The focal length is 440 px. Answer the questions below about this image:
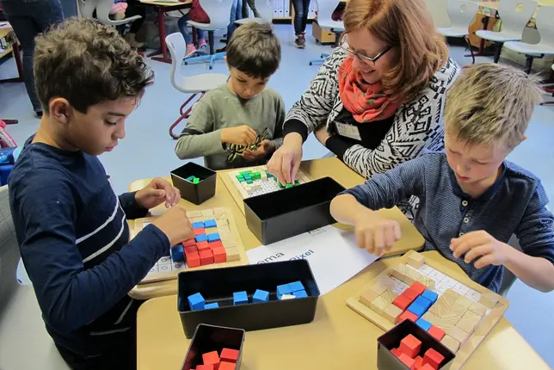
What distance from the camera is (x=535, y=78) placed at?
3.52 feet

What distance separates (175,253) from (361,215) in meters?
0.44

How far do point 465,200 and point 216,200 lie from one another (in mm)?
671

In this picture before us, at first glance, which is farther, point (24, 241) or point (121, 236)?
point (121, 236)

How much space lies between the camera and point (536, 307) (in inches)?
75.9

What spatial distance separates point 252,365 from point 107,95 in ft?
1.99

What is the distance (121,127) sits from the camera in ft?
3.24

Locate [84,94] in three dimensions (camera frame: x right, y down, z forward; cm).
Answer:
(-39, -18, 89)

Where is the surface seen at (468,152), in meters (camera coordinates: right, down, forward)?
(0.44, -0.07, 1.01)

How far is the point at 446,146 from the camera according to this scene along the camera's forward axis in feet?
3.51

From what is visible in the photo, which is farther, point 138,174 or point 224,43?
point 224,43

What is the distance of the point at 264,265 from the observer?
89 centimetres

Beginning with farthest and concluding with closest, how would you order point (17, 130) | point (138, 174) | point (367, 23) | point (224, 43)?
point (224, 43), point (17, 130), point (138, 174), point (367, 23)

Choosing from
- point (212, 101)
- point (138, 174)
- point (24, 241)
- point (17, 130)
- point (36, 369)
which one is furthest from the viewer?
point (17, 130)

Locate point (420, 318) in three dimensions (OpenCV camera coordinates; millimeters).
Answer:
(280, 261, 858)

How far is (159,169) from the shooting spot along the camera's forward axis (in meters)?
2.93

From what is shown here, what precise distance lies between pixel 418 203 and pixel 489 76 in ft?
1.36

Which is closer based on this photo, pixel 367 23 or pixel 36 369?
pixel 36 369

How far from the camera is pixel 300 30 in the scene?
19.6 ft

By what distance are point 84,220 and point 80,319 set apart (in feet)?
0.72

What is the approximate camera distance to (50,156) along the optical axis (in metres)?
0.89

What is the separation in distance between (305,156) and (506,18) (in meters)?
3.40

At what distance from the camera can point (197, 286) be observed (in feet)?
2.96
